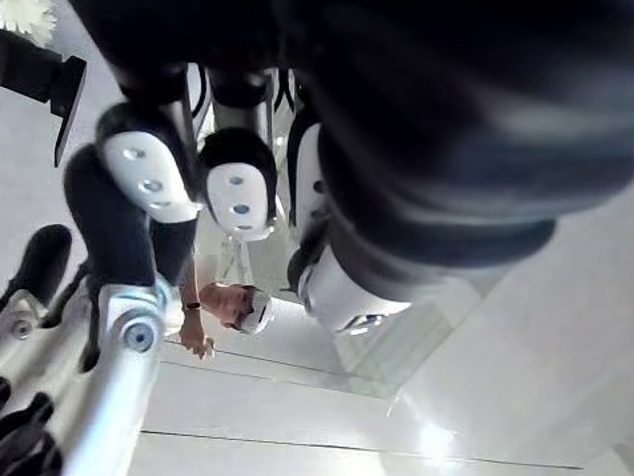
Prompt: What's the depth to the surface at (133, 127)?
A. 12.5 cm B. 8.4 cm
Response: B

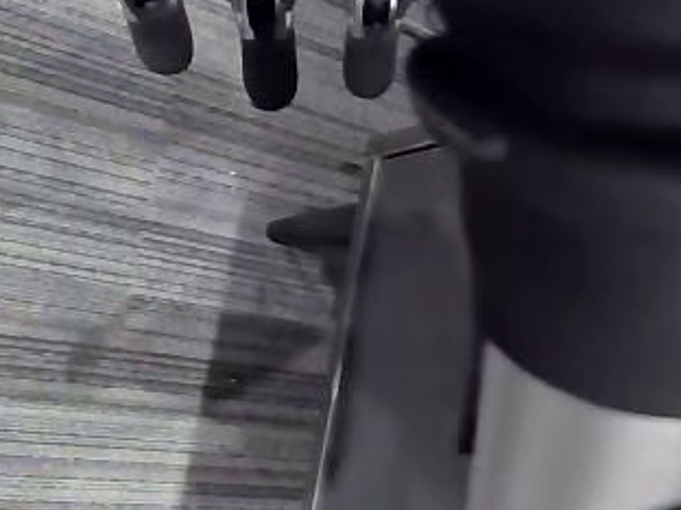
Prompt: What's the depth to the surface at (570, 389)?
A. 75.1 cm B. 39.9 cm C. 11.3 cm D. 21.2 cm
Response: C

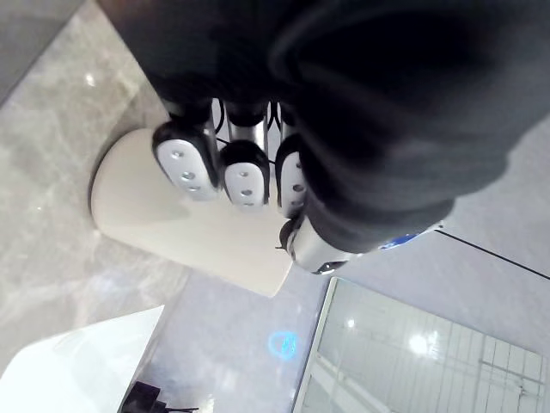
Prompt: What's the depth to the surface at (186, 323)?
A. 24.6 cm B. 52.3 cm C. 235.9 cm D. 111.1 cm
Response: B

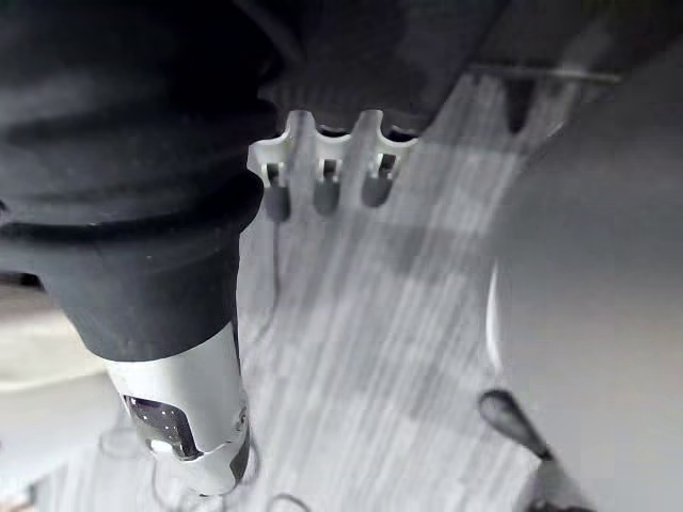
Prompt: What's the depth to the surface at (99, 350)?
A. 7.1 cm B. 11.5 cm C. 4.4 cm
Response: A

